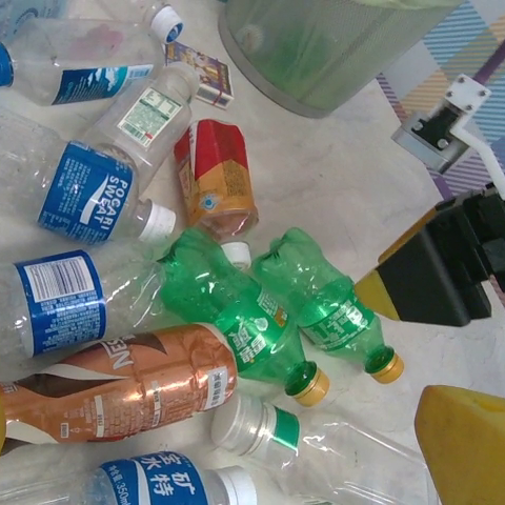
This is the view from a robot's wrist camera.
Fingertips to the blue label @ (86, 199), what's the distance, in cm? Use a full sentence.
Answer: The distance from the fingertips to the blue label @ (86, 199) is 19.7 cm.
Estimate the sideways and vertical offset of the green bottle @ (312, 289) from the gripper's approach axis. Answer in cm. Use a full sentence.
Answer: Aligning the claw with the green bottle @ (312, 289) in the tool frame takes 8.8 cm right and 10.4 cm down.
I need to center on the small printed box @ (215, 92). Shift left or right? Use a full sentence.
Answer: Measured against the claw, the small printed box @ (215, 92) lies right.
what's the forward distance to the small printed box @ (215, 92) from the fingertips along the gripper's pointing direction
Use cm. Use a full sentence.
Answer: The axial distance from the jaws to the small printed box @ (215, 92) is 41.6 cm.
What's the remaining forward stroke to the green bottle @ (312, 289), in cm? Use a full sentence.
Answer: In the pointing direction, the distance still to close between the jaws and the green bottle @ (312, 289) is 22.5 cm.
